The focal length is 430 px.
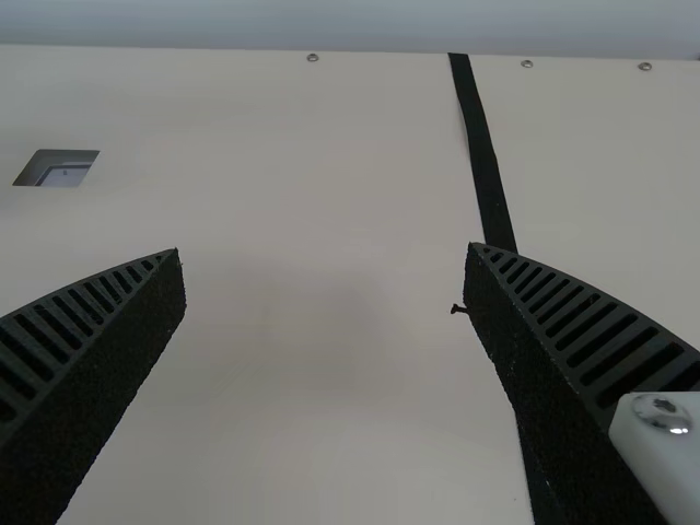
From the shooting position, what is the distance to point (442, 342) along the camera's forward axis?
28.7 cm

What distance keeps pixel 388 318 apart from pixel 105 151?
311 mm

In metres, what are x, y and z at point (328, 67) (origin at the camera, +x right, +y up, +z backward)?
(-0.025, 0.222, -0.488)

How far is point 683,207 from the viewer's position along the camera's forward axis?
36.6 centimetres

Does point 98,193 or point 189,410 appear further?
point 98,193

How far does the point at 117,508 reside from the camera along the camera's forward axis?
0.226 m

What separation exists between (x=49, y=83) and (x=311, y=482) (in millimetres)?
498

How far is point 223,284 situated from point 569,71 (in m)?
0.456

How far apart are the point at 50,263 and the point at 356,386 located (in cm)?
25.0

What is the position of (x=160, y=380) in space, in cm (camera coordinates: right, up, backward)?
(-12.0, -7.4, -26.8)

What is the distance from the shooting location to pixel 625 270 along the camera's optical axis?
325 mm

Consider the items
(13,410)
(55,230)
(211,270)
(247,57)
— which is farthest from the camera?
(247,57)

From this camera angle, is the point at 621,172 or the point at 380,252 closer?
the point at 380,252

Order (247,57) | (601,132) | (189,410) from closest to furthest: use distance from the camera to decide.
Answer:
(189,410), (601,132), (247,57)

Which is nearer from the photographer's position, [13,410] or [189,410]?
[13,410]

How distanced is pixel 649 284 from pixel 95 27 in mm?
669

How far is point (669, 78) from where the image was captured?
489 mm

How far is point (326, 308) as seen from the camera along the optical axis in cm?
30.1

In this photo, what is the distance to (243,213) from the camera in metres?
0.353

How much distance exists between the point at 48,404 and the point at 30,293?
0.299 meters

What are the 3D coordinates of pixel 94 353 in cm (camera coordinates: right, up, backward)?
(-4.8, -1.7, -8.0)

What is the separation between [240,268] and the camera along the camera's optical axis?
0.319m

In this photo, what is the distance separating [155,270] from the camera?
105mm
